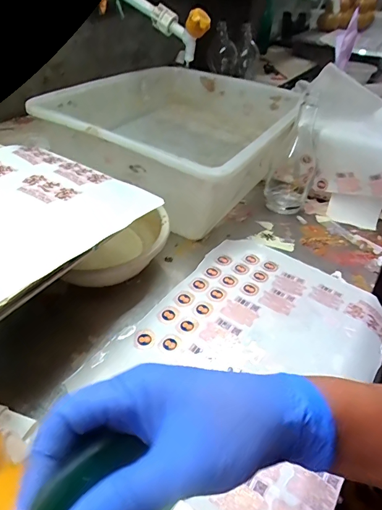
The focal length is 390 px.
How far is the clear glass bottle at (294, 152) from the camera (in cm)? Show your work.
Endpoints: (317, 97), (274, 212)
True span ~ 23.0 cm
Span in the image = sqrt((317 - 274)**2 + (212 - 97)**2) = 123 px
Distance = focal length * true span / span in the image = 390 * 23.0 / 123 = 72.9 cm
